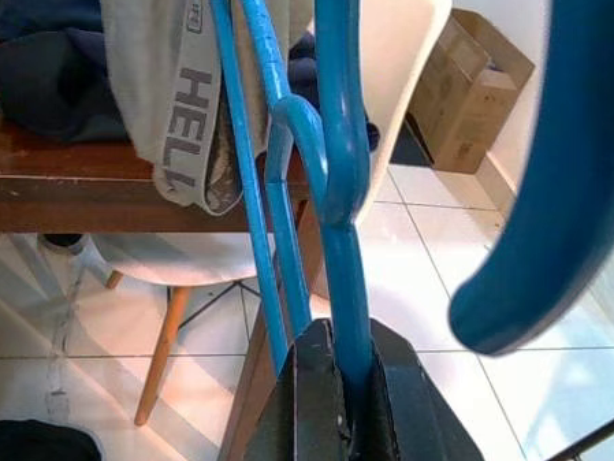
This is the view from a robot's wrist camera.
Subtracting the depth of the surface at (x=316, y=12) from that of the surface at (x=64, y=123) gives 34.9 cm.
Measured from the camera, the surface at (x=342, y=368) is 8.4 cm away.
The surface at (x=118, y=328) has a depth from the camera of 106.6 cm.
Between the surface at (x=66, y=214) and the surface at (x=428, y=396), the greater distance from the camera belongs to the surface at (x=66, y=214).
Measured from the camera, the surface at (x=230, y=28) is 20.9 cm away.
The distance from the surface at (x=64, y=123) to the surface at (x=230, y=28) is 27.0 cm.
